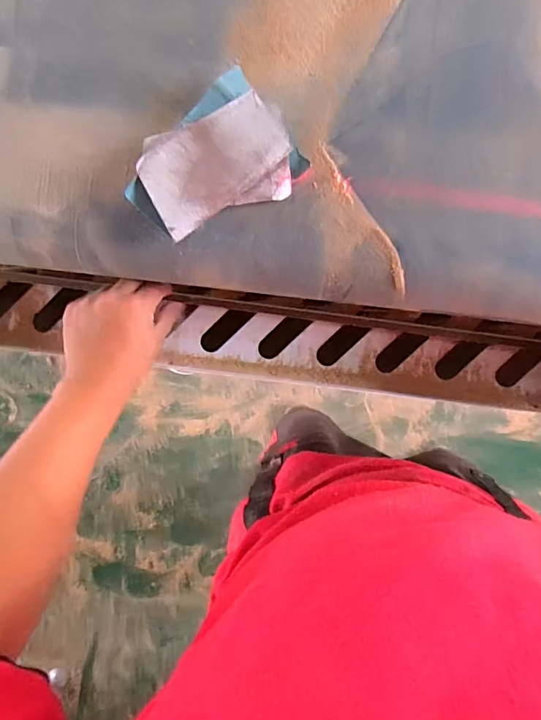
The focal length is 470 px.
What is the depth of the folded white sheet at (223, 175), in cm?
36.1
